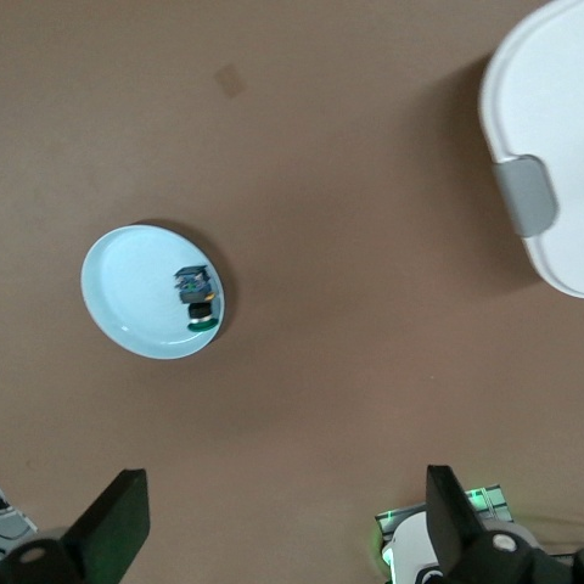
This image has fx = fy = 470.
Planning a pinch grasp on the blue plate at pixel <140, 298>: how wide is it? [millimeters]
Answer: about 187 millimeters
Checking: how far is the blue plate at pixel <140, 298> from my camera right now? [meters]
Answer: about 0.618 meters
